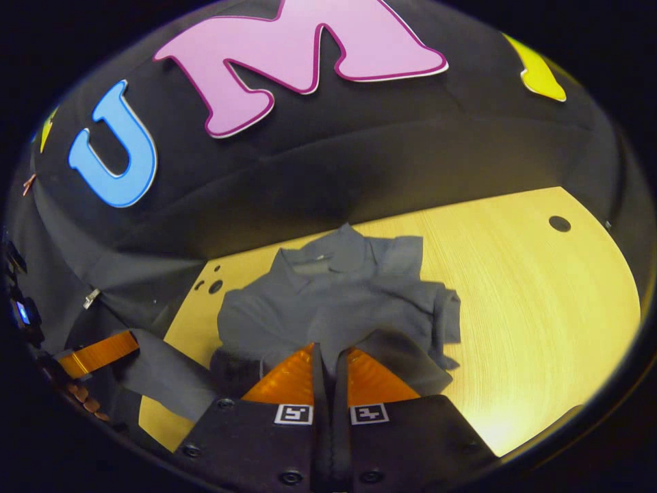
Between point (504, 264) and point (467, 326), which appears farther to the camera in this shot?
point (504, 264)

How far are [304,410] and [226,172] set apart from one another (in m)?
0.39

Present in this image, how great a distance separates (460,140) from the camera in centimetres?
26.9

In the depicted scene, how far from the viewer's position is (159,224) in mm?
453

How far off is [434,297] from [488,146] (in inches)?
12.17

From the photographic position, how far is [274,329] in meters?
0.32

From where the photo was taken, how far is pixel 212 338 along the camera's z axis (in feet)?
1.25

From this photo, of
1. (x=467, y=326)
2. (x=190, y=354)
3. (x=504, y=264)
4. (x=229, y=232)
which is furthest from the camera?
(x=229, y=232)

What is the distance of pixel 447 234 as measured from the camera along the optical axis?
37.3 cm

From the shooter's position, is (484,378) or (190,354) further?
(190,354)

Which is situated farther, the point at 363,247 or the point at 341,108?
the point at 363,247

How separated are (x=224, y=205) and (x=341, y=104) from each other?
0.32m

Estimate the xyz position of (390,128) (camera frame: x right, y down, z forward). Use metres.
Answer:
(0.091, -0.197, 0.270)

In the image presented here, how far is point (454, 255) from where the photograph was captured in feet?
1.09

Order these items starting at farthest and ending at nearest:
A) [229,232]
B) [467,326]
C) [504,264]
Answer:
[229,232]
[504,264]
[467,326]

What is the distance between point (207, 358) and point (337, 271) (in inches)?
13.19

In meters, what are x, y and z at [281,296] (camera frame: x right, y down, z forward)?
(-0.085, 0.101, 0.380)

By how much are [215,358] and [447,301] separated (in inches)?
14.47

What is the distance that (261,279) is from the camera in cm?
44.1

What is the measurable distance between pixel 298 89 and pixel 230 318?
41.5 centimetres

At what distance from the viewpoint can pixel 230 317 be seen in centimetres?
33.8

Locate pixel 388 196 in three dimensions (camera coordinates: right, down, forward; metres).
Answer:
(0.115, -0.110, 0.401)

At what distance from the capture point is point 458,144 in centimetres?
27.8
